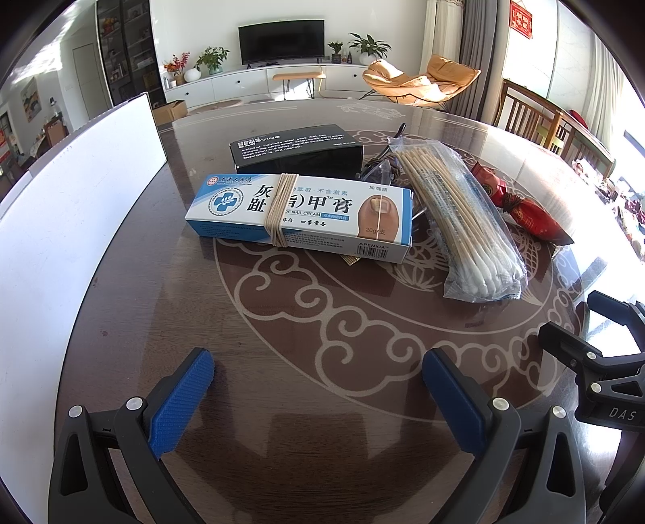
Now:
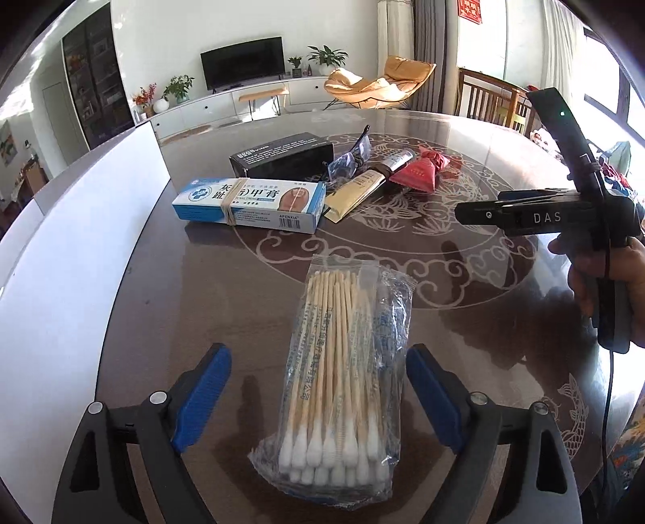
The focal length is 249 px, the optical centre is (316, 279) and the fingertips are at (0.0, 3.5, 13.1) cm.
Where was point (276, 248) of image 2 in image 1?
[261, 293]
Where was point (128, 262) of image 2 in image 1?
[96, 271]
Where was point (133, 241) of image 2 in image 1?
[106, 241]
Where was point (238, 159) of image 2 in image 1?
[235, 150]
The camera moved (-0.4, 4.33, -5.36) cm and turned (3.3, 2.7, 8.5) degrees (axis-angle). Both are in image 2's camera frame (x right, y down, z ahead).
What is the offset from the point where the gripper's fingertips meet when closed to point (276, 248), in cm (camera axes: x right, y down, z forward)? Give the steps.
Same point in image 1: (261, 293)
Lens distortion: small
Without the rotation = (261, 293) rotated by (-3.3, -2.7, -8.5) degrees = (252, 317)
Shift in y = 317 - 248 = 69 px
Pixels from centre = 317 - 279 = 38 px
Depth = (focal length · move down - pixels from centre · move ahead) / shift = (249 · 4.33 - 38 · (-5.36)) / 69 = (1078.17 - (-203.68)) / 69 = 1281.85 / 69 = 18.6 cm
Right of the camera = (x - centre x) · depth / focal length = (276 - 316) · 18.6 / 249 = -3.0 cm
Down from the camera = (y - centre y) · depth / focal length = (248 - 279) · 18.6 / 249 = -2.3 cm
Offset = (right, down, depth) - fingertips = (-3.0, -2.3, 18.6) - (0.0, 3.5, 13.1) = (-3.0, -5.8, 5.5) cm
Would the fingertips close on that exact spot? no
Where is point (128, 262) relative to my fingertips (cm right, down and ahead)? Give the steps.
Same point in image 1: (96, 271)
Lens distortion: too large to triangulate
Depth by eye ≈ 18.9 cm
Right of the camera ≈ -18.0 cm
Down from the camera ≈ -1.6 cm
Offset = (right, down, depth) - fingertips = (-18.0, -1.6, 18.9) - (0.0, 3.5, 13.1) = (-18.0, -5.1, 5.8) cm
Would the fingertips close on that exact spot? no
